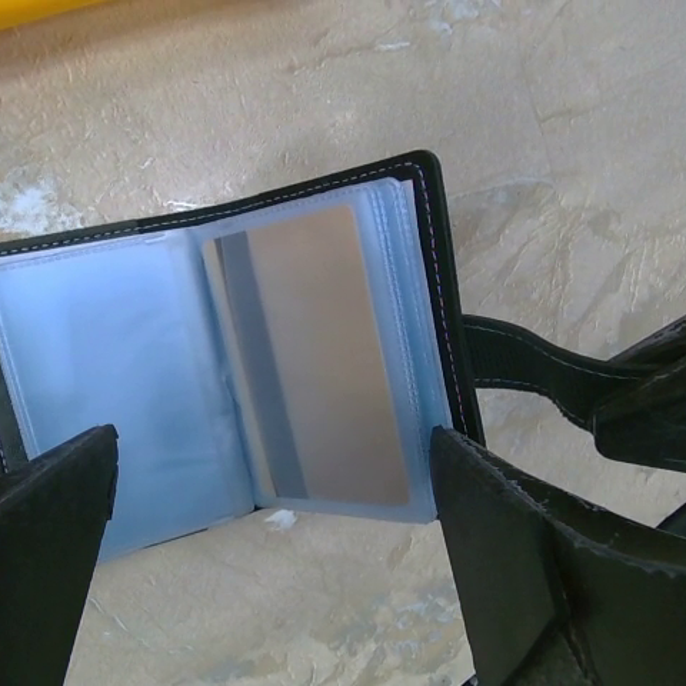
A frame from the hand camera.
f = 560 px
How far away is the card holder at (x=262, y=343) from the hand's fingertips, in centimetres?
Looks like 3.2 cm.
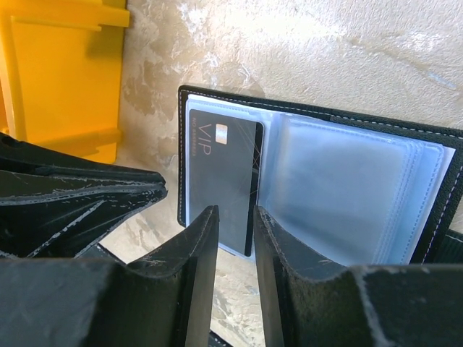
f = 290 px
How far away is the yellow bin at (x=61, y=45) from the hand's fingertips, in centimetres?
Looks like 14.4 cm.
